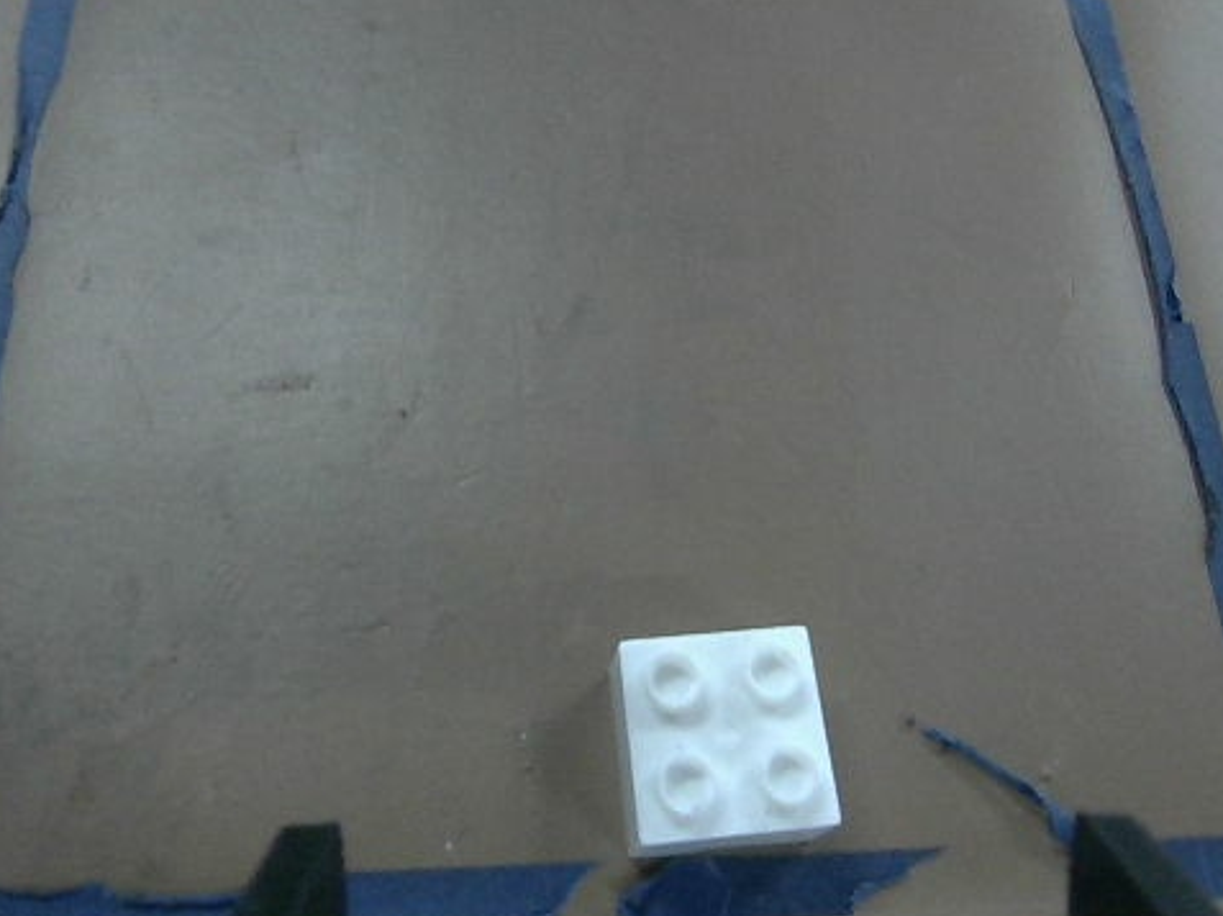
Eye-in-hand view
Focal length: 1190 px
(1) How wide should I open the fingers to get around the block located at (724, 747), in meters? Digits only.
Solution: 0.033
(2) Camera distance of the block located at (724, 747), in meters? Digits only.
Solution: 0.187
